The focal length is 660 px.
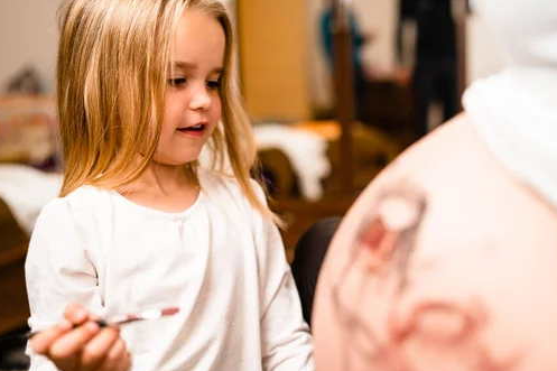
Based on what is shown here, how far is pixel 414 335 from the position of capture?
1.75 ft

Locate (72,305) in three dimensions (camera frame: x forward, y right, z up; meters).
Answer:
(0.70, -0.22, -0.13)

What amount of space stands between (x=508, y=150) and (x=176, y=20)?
0.47m

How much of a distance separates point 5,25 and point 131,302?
4450 mm

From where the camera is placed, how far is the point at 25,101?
3.96 m

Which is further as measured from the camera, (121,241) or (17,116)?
(17,116)

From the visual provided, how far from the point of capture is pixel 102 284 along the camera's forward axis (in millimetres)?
810

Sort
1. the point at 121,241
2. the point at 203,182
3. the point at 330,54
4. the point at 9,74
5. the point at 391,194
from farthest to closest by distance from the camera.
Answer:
the point at 9,74, the point at 330,54, the point at 203,182, the point at 121,241, the point at 391,194

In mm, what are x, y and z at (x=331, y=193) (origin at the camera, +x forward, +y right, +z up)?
(3661, 294, -44)

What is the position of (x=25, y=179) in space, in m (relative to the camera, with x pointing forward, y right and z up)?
(2.46, -0.94, 0.02)

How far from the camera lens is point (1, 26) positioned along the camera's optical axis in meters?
4.72

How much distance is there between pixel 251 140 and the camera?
1.01 metres

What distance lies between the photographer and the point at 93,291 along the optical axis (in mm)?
796

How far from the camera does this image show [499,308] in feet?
1.65

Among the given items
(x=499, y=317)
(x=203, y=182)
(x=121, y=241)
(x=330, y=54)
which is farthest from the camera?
(x=330, y=54)

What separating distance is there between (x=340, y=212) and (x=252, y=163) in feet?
8.51

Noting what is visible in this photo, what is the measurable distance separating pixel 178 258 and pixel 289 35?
344 cm

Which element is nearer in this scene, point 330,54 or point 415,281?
point 415,281

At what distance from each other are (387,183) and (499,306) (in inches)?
6.8

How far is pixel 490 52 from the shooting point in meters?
3.19

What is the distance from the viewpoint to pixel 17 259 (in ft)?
6.91

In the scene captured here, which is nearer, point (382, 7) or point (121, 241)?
point (121, 241)

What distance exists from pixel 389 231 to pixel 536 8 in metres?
0.22
